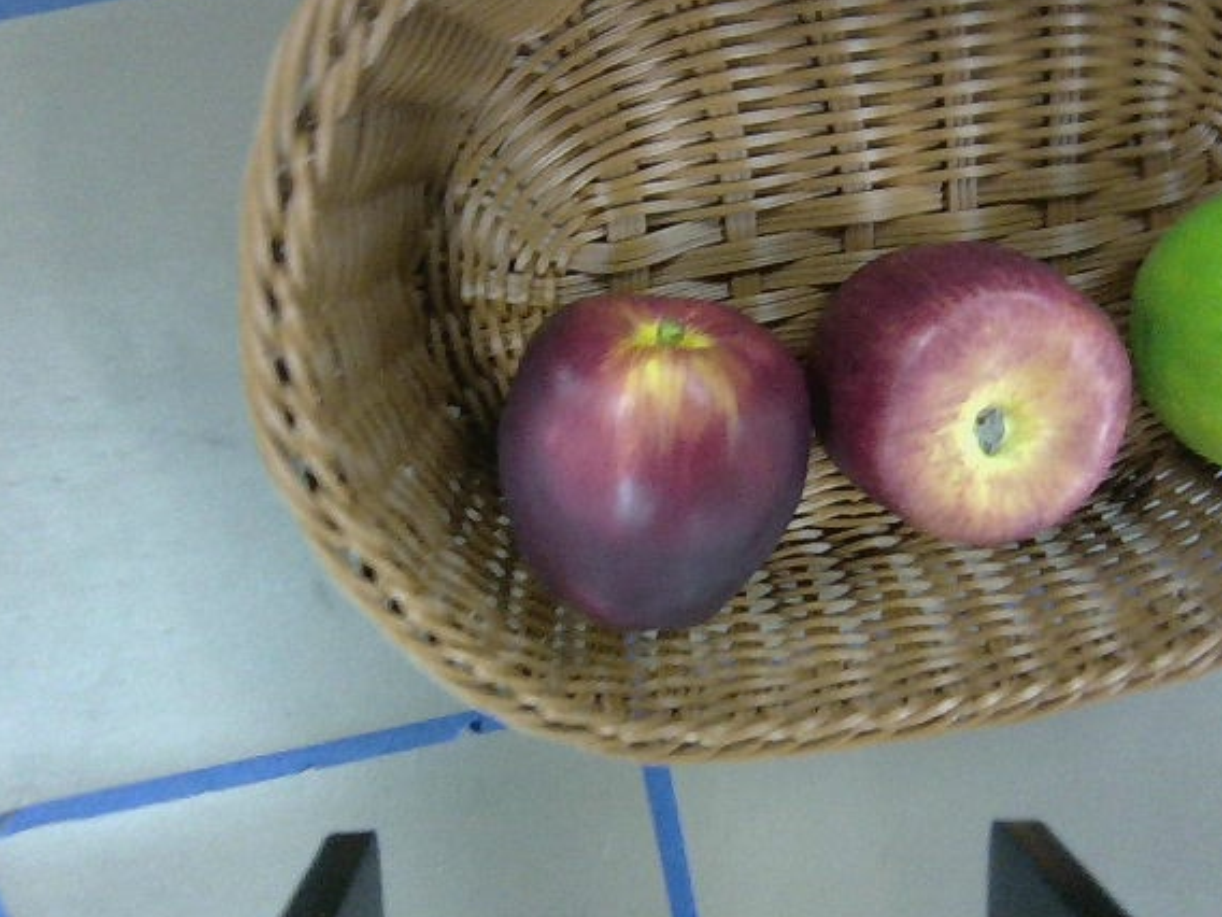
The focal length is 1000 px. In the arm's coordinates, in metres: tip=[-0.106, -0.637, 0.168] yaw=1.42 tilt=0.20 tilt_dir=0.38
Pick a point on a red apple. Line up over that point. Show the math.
Red apple: at (655, 422)
Where the gripper would land: (615, 623)
Gap right in the picture: about 0.008 m
Gap up in the picture: about 0.052 m
Picture right, in the arm's axes = (cos(yaw), sin(yaw)) = (cos(1.42), sin(1.42)) = (0.150, 0.989)
Picture up, in the arm's axes = (-sin(yaw), cos(yaw)) = (-0.989, 0.150)
Move = gap right * picture right + gap up * picture up = 0.008 * (0.150, 0.989) + 0.052 * (-0.989, 0.150) = (-0.050, 0.016) m
Goal = tip + move = (-0.106, -0.637) + (-0.050, 0.016) = (-0.156, -0.621) m
Distance to move = sqrt((-0.050)^2 + 0.016^2) = 0.052 m
Already lined up (within 0.02 m)? 0.052 >= 0.02, so no
